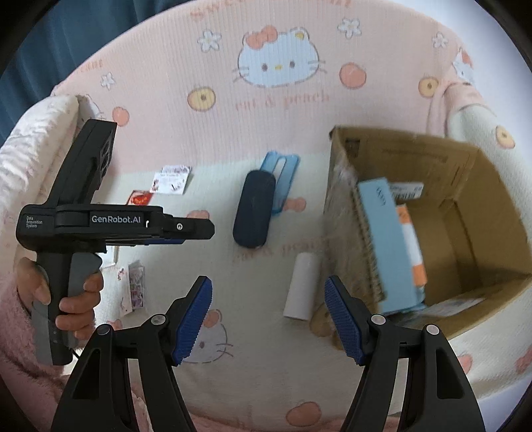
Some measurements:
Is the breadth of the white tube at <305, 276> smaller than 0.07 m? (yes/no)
yes
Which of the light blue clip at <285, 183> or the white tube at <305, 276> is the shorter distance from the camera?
the white tube
